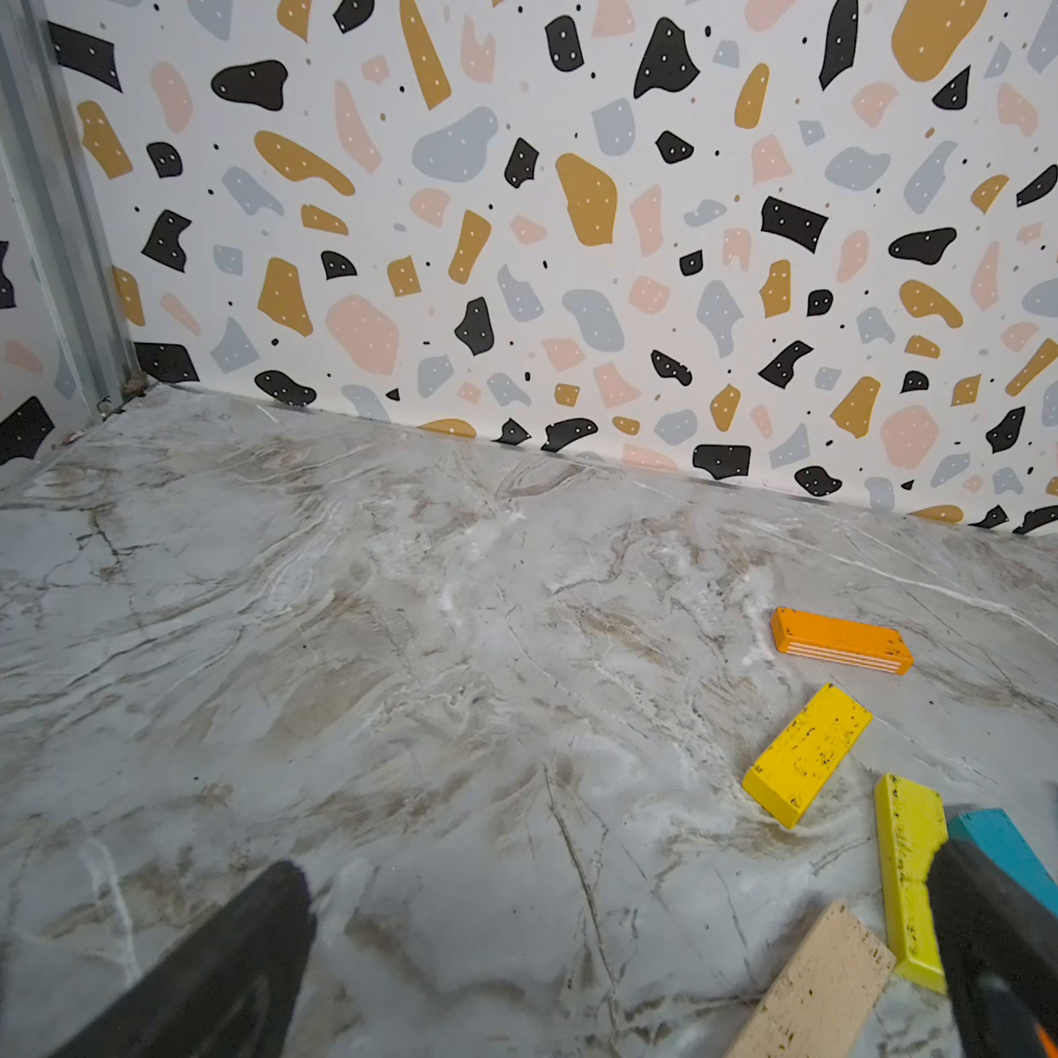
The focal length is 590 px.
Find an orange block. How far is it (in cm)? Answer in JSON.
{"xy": [804, 633], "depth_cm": 37.8}
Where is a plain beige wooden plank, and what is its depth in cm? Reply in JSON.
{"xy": [822, 997], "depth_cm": 22.2}
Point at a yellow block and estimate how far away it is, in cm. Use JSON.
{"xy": [804, 755], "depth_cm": 30.4}
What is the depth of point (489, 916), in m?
0.234
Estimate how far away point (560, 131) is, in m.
0.418
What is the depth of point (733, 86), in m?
0.407
